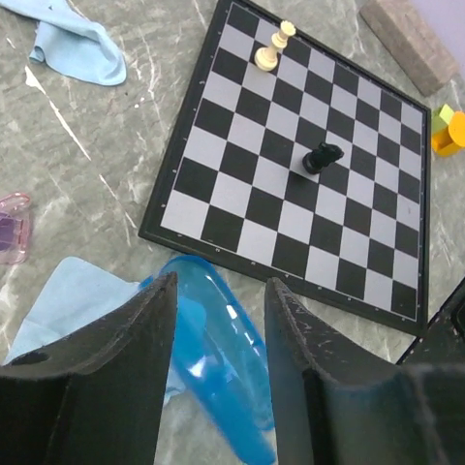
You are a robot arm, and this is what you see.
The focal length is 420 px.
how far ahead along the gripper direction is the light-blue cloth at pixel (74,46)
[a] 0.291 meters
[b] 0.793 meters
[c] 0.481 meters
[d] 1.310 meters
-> a
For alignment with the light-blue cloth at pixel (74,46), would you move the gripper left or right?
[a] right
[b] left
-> b
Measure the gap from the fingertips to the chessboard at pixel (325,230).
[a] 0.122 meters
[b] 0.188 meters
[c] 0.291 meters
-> c
